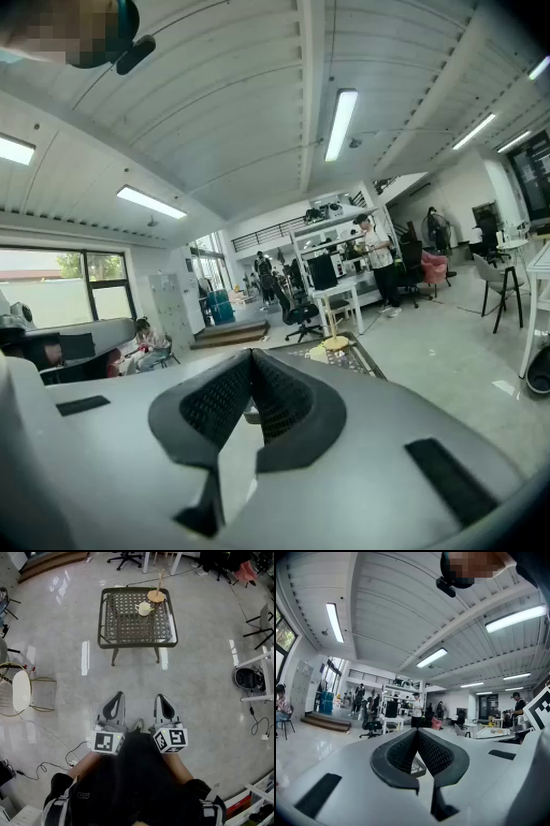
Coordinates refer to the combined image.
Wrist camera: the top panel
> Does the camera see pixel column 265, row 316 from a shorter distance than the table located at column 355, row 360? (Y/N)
N
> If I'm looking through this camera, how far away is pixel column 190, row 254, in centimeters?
477.9cm
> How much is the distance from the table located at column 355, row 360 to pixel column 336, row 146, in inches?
91.7in
